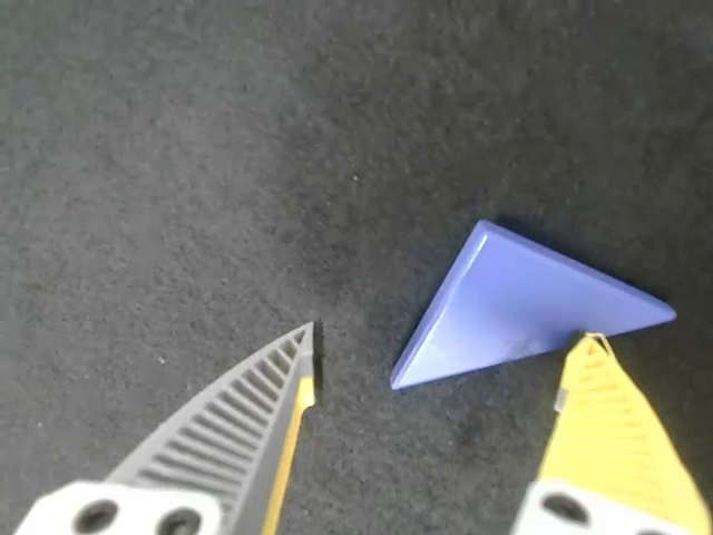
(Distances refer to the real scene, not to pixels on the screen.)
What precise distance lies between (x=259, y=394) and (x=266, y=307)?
41 mm

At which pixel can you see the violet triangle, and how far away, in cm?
[525,307], 12.1 cm

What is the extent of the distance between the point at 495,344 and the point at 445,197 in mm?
39

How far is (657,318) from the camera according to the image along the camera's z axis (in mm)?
117

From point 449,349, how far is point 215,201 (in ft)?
0.23

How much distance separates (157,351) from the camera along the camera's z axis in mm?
148

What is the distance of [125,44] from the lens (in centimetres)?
12.4

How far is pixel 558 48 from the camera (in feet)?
0.35

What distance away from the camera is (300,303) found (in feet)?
0.44

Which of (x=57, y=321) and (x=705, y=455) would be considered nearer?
(x=705, y=455)

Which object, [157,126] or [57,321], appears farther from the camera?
[57,321]

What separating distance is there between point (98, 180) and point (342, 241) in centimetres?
6.8

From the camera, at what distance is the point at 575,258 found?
0.12 m

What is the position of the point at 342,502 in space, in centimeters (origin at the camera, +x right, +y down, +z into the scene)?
(-0.1, 7.1, 14.9)

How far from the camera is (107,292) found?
0.15 meters

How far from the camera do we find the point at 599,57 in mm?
106

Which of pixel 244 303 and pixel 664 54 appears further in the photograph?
pixel 244 303

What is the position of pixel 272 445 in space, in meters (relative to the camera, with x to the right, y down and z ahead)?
(-0.013, 0.033, 0.092)
